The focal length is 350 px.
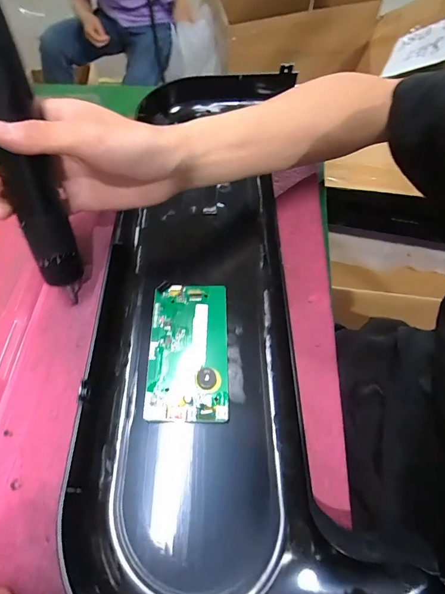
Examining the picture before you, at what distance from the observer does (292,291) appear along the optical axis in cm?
31.0

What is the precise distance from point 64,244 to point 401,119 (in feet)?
0.974

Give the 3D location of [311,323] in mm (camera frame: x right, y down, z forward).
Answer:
(72, 20, 298)

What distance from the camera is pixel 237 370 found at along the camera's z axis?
0.275m

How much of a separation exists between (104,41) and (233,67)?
46.4cm

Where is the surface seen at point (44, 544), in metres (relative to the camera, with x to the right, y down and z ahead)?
(-0.111, 0.152, 0.228)

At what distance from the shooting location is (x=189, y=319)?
0.290 meters

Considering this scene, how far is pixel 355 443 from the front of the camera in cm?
41.2

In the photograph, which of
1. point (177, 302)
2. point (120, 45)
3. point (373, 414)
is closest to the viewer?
point (177, 302)

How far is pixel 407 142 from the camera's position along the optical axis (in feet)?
0.978

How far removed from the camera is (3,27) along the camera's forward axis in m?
0.181

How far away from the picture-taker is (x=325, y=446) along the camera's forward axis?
0.257 metres

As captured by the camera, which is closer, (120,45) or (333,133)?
(333,133)

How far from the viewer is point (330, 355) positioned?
0.937ft

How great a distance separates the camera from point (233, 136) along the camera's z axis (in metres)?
0.265

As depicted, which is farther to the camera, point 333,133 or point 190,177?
point 333,133

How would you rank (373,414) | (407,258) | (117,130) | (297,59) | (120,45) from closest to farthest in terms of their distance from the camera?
1. (117,130)
2. (373,414)
3. (407,258)
4. (297,59)
5. (120,45)

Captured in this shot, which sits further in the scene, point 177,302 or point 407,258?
point 407,258

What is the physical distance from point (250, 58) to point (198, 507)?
4.373 feet

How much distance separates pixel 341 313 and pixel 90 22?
4.198 feet

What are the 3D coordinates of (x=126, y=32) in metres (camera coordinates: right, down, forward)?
(-0.381, -1.051, 1.289)

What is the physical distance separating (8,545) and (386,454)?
35.5cm

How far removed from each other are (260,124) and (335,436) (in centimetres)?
23.8
